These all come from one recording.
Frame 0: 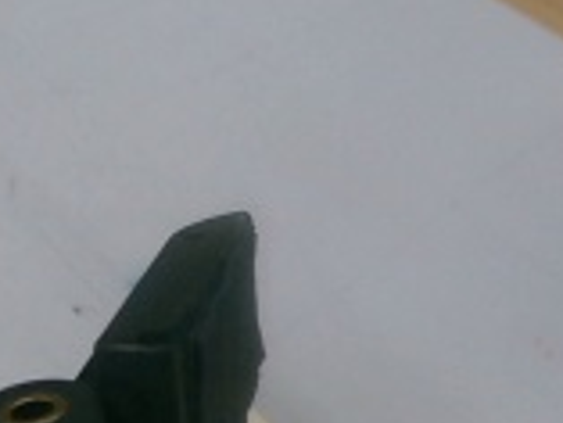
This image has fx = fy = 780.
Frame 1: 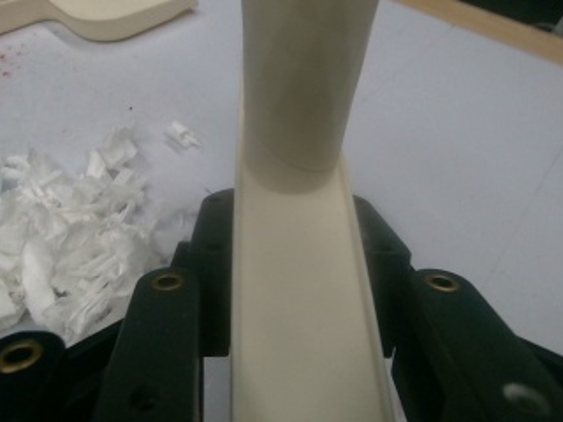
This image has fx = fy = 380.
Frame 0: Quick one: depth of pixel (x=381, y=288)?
0.274m.

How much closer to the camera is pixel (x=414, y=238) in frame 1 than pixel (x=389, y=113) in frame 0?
0.138m.

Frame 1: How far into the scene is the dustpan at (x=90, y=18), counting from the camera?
0.271m.

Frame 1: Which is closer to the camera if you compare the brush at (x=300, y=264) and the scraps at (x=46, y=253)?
The brush.

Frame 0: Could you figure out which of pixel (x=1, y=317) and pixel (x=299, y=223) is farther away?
Pixel (x=299, y=223).

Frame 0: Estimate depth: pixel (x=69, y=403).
0.071m.

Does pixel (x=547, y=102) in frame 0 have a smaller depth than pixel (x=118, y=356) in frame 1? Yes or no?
No.

